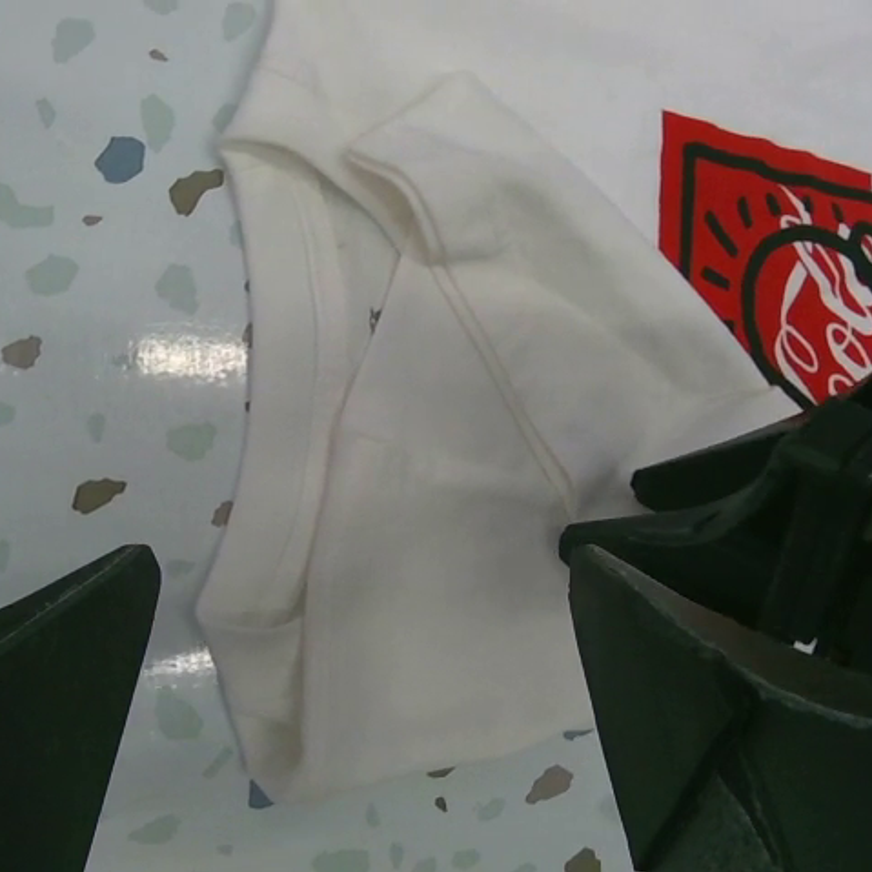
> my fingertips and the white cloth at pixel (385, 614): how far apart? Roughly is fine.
9 centimetres
